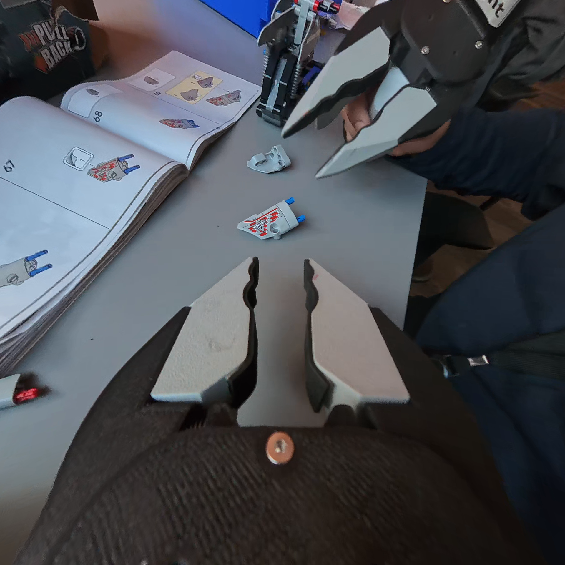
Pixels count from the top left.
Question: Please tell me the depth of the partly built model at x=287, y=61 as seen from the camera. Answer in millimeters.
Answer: Roughly 230 millimeters from the viewpoint.

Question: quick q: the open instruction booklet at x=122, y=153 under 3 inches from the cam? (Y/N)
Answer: N

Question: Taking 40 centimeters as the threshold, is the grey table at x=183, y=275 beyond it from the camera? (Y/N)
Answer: N

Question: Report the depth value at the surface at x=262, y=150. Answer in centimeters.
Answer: Around 25.6 centimeters.

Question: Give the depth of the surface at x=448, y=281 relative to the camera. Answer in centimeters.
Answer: The depth is 118.5 centimeters.

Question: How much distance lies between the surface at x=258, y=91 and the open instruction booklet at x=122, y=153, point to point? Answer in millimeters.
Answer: That's roughly 209 millimeters.

